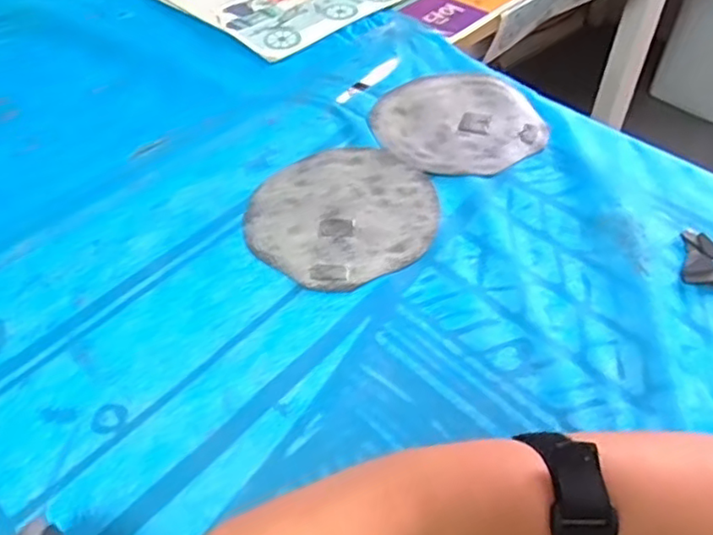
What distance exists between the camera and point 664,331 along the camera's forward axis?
39.1cm

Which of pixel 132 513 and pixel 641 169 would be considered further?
pixel 641 169

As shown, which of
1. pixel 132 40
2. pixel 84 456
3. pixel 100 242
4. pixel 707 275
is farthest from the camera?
pixel 132 40

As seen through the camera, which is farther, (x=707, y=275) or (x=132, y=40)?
(x=132, y=40)

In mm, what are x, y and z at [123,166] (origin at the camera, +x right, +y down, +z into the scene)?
(-214, -93, 557)

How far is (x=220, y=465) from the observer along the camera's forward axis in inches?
13.77

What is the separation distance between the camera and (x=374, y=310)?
0.42 metres

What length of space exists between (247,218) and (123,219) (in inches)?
4.23

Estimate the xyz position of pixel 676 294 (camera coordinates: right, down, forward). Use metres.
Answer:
(0.221, 0.019, 0.416)

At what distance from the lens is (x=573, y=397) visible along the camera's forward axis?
14.43 inches

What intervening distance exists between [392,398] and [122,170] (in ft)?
1.13

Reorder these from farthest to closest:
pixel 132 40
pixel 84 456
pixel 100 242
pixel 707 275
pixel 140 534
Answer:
pixel 132 40
pixel 100 242
pixel 707 275
pixel 84 456
pixel 140 534

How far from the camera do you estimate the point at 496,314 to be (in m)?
0.41

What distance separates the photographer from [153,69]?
2.167ft

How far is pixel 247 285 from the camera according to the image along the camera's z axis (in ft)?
1.46

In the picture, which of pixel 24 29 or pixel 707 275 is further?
pixel 24 29

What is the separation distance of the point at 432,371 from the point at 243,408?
121mm

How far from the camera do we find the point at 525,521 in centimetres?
24.3

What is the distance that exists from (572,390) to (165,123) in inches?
17.58

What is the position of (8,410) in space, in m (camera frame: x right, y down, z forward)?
(-0.226, 0.092, 0.387)

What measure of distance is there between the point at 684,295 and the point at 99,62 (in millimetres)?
629

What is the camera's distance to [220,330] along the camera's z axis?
417 millimetres

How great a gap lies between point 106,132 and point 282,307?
29.7 cm
